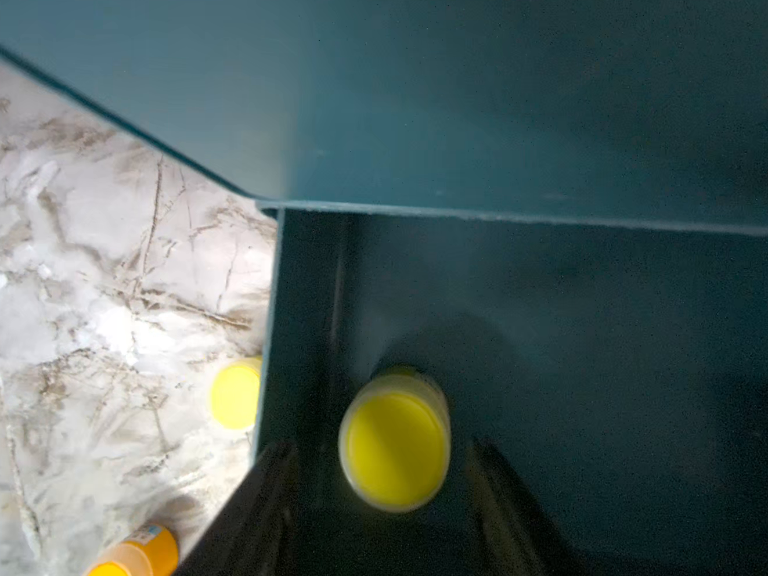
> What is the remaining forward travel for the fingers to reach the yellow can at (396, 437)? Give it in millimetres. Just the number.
16
